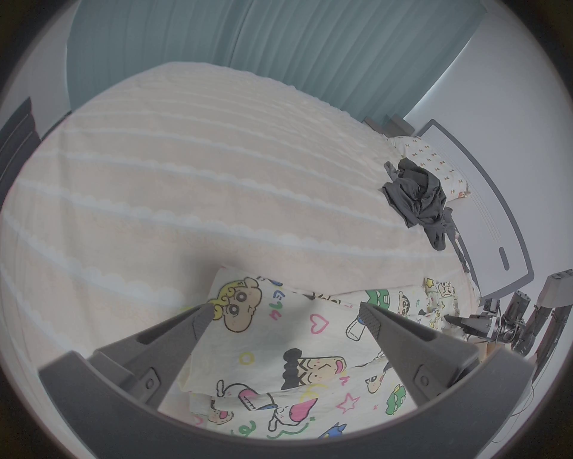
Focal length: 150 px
point x=363, y=186 camera range (m): 0.34
point x=245, y=367 camera range (m): 0.10
point x=337, y=245 camera range (m): 0.21
point x=415, y=207 camera range (m): 0.39
point x=275, y=225 camera range (m): 0.19
